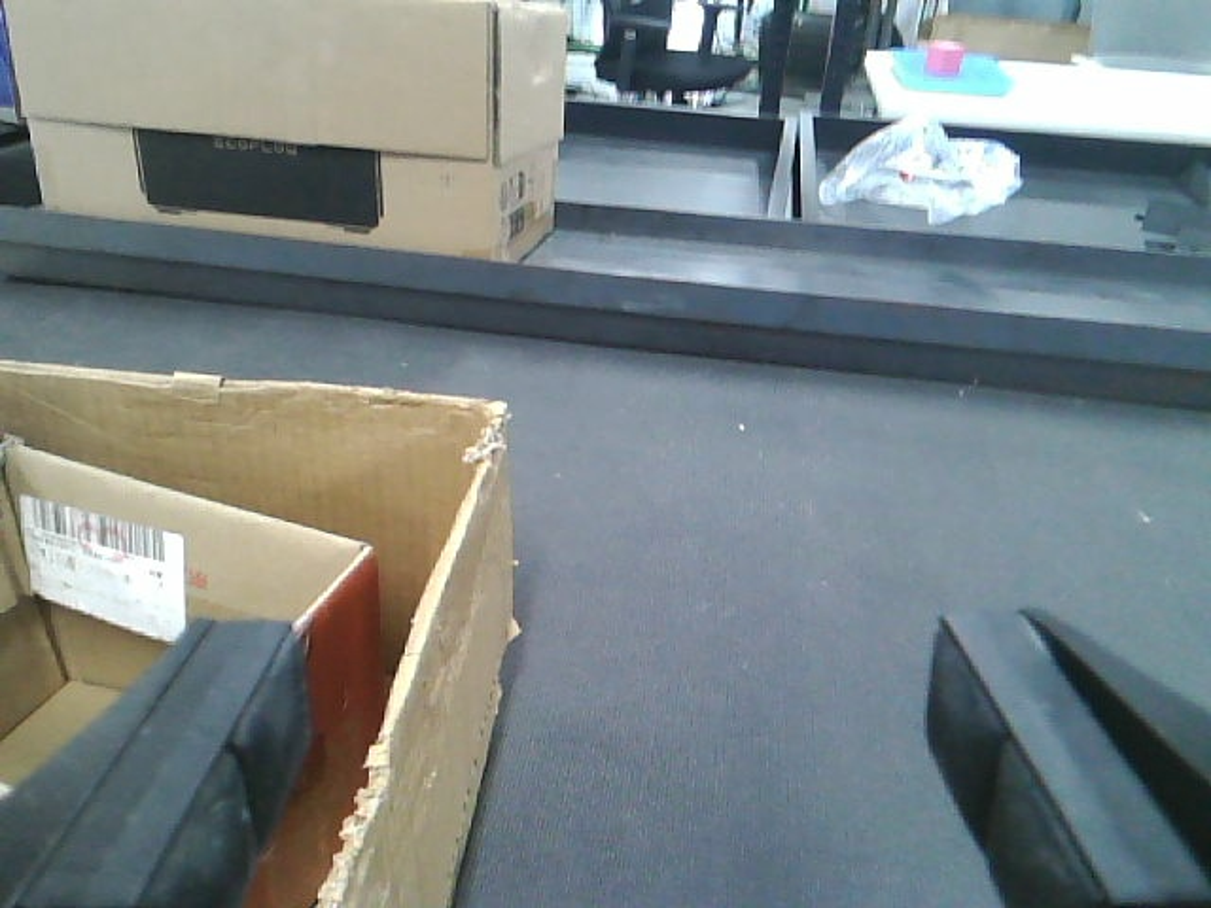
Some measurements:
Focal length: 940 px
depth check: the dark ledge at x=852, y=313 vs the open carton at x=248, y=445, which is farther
The dark ledge
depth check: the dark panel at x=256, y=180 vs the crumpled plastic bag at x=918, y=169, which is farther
The crumpled plastic bag
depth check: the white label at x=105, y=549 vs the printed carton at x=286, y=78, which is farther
The printed carton
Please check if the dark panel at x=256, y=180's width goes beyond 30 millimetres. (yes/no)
Yes
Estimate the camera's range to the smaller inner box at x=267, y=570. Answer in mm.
About 385 millimetres
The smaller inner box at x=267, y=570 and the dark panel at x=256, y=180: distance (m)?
About 0.59 metres
